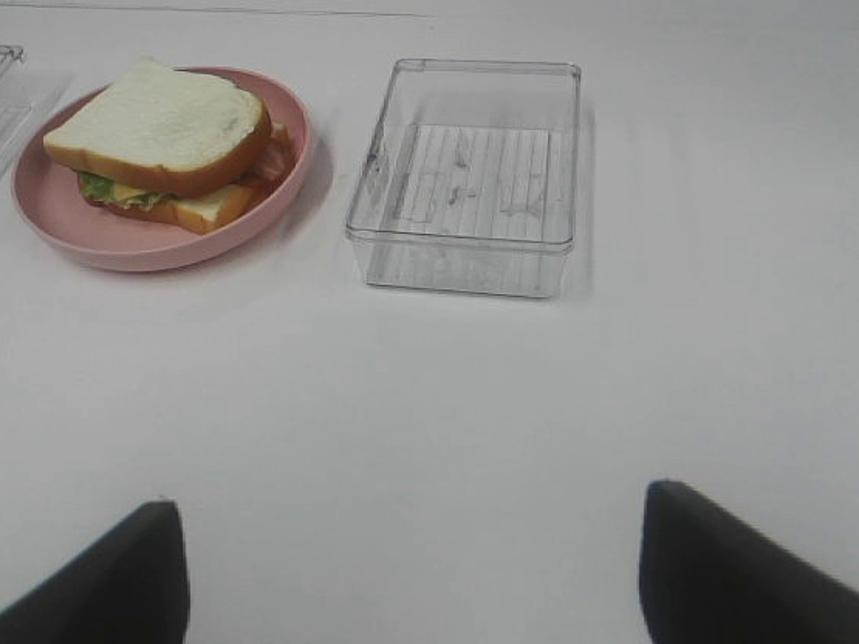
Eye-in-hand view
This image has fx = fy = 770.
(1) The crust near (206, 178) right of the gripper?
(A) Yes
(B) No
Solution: B
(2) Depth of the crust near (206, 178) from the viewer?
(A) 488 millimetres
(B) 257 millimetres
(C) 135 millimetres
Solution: A
